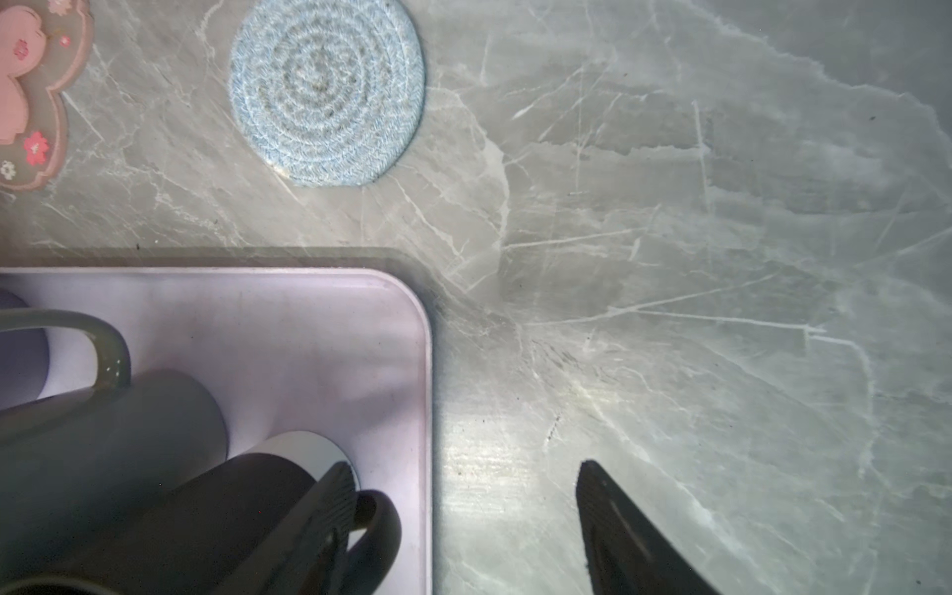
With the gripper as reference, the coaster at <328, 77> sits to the left.
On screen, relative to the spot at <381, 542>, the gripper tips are higher.
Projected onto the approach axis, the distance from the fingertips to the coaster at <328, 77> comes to 0.140 metres.
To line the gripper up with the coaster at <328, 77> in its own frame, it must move 0.101 metres up.
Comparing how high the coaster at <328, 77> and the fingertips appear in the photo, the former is higher.
